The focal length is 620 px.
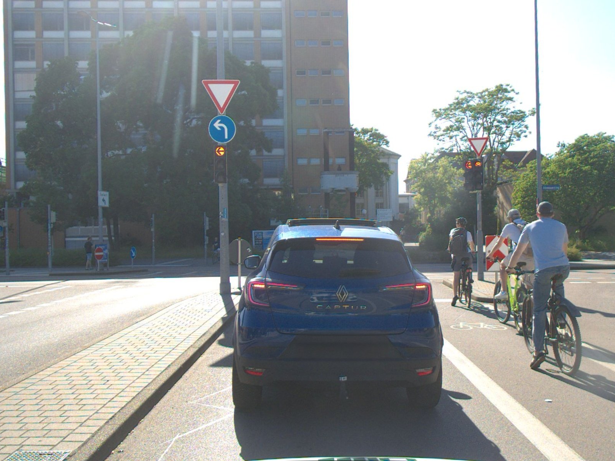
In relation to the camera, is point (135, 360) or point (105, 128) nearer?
point (135, 360)

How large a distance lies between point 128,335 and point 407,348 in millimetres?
4773

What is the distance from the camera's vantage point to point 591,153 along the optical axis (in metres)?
42.9

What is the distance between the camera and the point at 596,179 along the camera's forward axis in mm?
41010

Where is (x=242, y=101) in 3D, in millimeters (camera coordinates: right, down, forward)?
(-5666, -10723, 54623)

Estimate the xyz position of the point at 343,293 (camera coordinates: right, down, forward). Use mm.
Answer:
(282, 467, 4794)

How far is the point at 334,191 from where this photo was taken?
6709cm

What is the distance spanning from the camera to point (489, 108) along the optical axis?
210 ft

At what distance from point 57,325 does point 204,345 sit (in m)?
4.00

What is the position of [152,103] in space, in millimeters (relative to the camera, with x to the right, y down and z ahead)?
(-12395, -9693, 50379)

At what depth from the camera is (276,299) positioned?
16.1ft

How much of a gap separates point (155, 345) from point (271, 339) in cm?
328

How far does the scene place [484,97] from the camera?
212 ft

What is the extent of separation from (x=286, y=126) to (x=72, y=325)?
7062 cm

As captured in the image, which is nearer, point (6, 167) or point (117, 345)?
point (117, 345)

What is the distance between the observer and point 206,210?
53.0 metres

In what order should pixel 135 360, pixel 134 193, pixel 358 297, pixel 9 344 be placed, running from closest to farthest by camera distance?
1. pixel 358 297
2. pixel 135 360
3. pixel 9 344
4. pixel 134 193

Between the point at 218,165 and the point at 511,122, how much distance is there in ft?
105

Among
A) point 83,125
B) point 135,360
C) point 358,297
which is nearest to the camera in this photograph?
point 358,297

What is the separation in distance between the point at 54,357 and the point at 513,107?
219 ft

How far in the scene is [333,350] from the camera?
494cm

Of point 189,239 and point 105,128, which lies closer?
point 105,128

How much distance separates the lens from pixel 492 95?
6416cm
